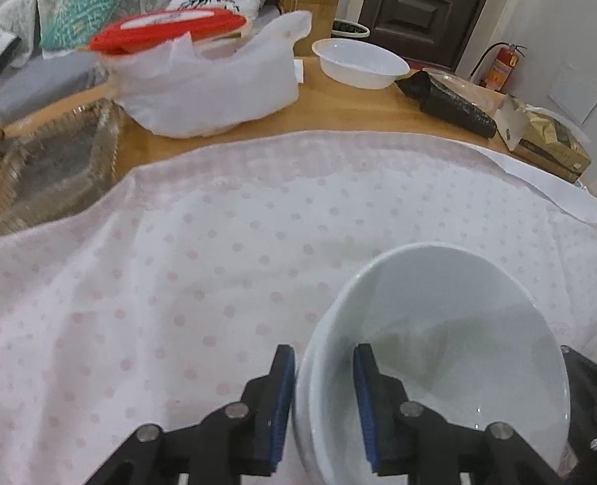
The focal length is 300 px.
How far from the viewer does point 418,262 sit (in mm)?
120

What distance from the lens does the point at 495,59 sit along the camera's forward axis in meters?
1.363

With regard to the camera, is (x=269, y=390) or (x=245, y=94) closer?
(x=269, y=390)

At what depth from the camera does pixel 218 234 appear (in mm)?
213

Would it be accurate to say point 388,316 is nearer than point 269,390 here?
No

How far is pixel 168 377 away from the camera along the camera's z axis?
0.153m

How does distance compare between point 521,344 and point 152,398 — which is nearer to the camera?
point 521,344

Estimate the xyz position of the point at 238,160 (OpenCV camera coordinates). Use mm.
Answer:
(-53, -72, 255)

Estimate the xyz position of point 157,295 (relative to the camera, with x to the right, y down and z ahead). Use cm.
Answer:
(-9.3, 3.2, 18.1)

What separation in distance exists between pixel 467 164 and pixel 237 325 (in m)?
0.300

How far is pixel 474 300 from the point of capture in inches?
4.93

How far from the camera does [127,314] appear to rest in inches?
6.68

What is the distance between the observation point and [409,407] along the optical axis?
7.2 centimetres

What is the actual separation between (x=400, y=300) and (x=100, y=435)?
0.190 meters

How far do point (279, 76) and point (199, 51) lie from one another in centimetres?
7.5

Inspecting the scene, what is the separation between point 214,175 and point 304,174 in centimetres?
7.7

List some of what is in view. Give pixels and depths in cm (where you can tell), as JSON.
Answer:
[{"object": "glass tray", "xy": [51, 174]}, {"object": "box", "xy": [552, 145], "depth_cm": 30.5}, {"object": "red lid", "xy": [169, 29]}, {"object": "pink dotted cloth", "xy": [228, 248], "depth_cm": 20.8}, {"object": "pale white bowl", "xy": [448, 361], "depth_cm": 13.6}, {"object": "black pouch", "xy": [448, 103], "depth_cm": 33.2}]

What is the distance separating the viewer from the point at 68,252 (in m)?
0.185
